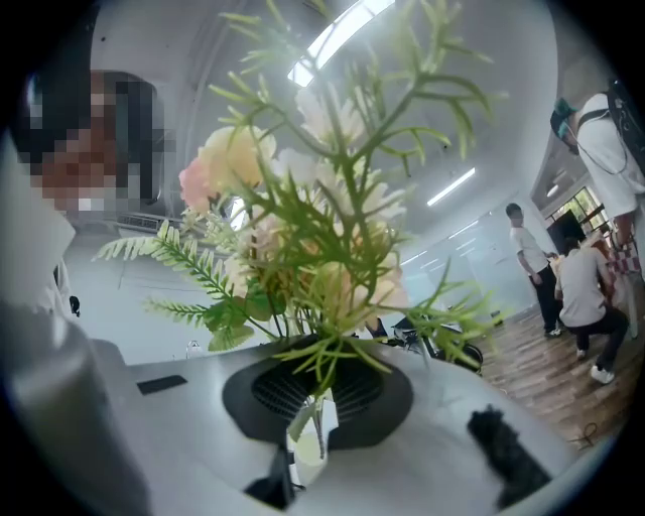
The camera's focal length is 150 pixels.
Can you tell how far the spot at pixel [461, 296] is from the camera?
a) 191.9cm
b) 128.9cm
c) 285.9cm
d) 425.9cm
c) 285.9cm
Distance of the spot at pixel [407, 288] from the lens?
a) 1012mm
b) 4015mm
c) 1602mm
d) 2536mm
b) 4015mm
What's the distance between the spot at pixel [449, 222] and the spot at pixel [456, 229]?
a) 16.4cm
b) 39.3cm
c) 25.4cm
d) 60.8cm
c) 25.4cm
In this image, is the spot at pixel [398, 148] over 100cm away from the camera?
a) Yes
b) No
a) Yes
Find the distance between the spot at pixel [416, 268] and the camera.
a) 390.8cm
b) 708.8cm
a) 390.8cm
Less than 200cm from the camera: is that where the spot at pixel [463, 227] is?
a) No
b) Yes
a) No
